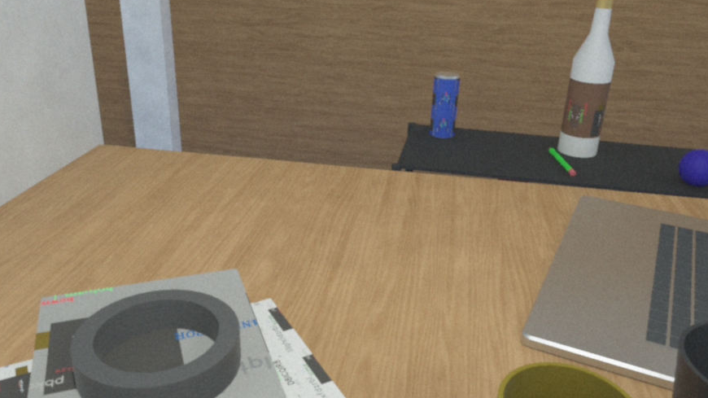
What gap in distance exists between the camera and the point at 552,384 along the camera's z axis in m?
0.384

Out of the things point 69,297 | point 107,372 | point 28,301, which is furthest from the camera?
point 28,301

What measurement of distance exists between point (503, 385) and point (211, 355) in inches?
6.76

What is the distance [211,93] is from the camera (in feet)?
8.656

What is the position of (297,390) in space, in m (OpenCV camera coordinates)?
(-0.038, 0.128, 0.429)

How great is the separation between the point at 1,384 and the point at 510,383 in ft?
1.083

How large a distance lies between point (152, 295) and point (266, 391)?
0.110 meters

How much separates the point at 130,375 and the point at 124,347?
0.214 ft

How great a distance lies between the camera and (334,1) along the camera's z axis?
2.392m

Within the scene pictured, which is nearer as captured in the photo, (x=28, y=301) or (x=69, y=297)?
(x=69, y=297)

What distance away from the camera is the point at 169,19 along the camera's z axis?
1.340 meters

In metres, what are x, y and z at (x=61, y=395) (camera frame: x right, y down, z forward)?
(-0.175, 0.117, 0.382)

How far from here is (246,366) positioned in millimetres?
411

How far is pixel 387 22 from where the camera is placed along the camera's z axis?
7.827ft

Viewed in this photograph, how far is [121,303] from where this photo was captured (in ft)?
1.406

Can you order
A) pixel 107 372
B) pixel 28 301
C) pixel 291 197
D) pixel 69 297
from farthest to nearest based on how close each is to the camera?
pixel 291 197 → pixel 28 301 → pixel 69 297 → pixel 107 372

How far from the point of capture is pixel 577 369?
37.6cm

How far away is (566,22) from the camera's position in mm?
2265

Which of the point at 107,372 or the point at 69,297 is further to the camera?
the point at 69,297

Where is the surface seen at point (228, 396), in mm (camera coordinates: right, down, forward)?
(-76, 119, 385)

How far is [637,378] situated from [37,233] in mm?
633

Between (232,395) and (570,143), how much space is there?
104.8 cm
